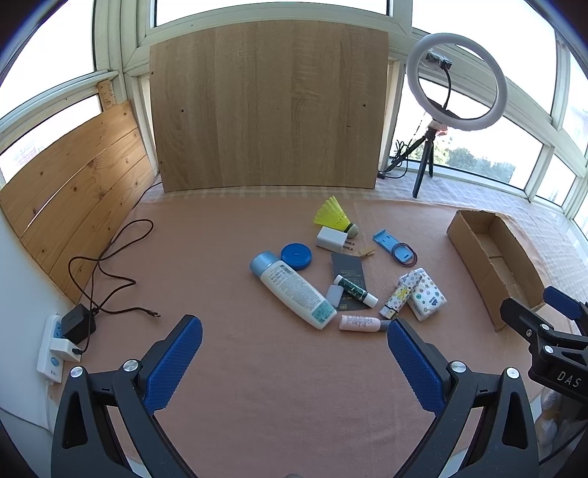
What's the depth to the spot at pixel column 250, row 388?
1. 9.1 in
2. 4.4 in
1.
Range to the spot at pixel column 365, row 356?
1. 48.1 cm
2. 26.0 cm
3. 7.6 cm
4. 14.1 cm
2.
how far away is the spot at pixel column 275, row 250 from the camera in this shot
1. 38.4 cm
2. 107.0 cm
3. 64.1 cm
1.
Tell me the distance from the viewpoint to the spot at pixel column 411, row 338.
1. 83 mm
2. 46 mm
1.
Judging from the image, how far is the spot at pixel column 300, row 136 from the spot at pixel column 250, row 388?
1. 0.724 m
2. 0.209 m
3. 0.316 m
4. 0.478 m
4.
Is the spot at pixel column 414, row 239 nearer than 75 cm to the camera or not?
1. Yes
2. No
1.
